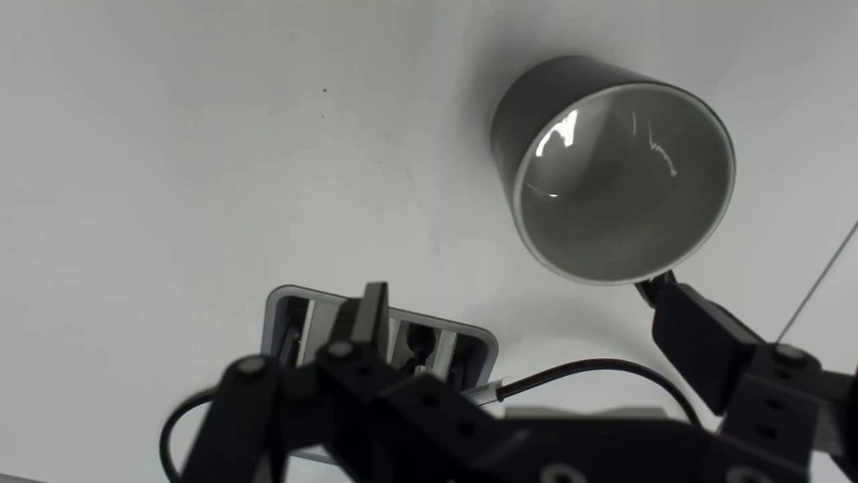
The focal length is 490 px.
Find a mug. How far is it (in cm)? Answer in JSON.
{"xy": [617, 180], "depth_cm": 25.6}
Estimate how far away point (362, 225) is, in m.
0.302
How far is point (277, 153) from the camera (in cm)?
28.6
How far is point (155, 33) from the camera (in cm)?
26.1
